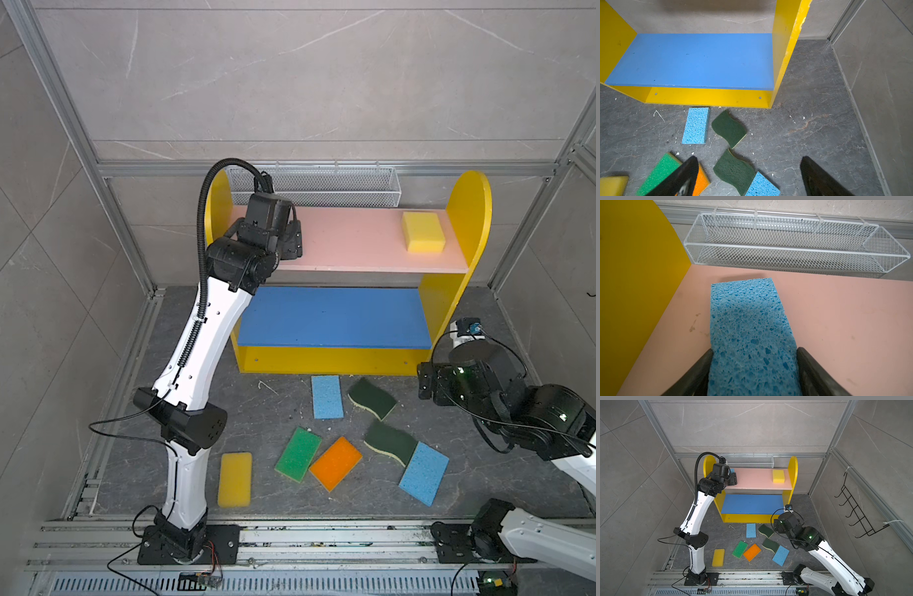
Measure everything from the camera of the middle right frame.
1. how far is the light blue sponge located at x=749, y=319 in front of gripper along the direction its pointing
About 0.016 metres
